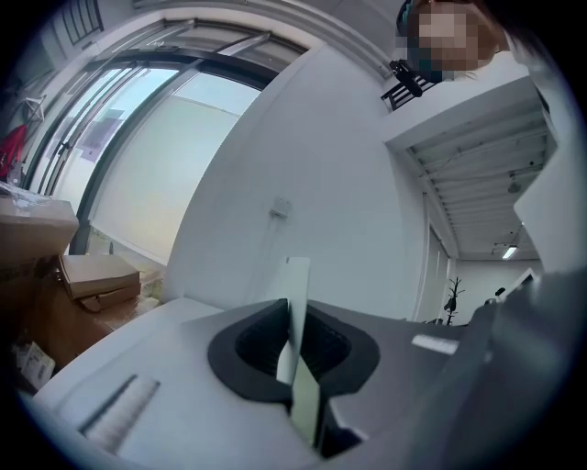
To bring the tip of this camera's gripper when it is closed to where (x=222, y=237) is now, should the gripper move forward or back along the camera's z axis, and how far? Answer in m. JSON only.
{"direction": "forward", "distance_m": 0.425}

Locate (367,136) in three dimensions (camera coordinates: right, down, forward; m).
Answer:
(0.715, -0.910, 1.056)

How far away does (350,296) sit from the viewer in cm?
77.4

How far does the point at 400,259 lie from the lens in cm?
107.3

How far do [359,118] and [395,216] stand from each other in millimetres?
1019

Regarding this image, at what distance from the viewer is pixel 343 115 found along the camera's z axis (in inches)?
37.56

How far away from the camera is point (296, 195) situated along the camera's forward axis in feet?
2.258

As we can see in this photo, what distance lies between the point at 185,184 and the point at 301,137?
32.04 inches

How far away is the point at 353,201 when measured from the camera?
2.806 feet

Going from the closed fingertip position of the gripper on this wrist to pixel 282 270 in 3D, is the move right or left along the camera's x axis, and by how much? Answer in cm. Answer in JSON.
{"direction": "left", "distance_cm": 5.2}

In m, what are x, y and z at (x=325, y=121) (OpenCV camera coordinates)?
(0.247, -0.818, 0.845)

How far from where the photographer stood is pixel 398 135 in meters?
1.100

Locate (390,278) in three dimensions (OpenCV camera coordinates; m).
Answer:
(0.822, 0.385, 0.979)

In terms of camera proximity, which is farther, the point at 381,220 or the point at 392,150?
the point at 392,150

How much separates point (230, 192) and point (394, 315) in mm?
1617

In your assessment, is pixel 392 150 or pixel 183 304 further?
pixel 392 150

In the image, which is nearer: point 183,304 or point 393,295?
point 183,304

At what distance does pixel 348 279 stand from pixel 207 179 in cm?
89.6

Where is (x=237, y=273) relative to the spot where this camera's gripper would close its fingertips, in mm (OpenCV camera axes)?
(-236, 117, 436)

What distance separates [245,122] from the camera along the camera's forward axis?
59.3 centimetres

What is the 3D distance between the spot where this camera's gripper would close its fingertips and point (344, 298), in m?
0.790

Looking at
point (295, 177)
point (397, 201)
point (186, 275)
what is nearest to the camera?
point (186, 275)

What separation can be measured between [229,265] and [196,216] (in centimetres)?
24.2

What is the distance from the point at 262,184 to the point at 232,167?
16.2 centimetres

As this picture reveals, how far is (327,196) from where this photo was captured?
2.519 feet

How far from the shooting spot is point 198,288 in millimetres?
476

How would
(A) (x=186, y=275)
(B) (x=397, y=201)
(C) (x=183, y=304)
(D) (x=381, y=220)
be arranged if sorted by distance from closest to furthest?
(C) (x=183, y=304), (A) (x=186, y=275), (D) (x=381, y=220), (B) (x=397, y=201)
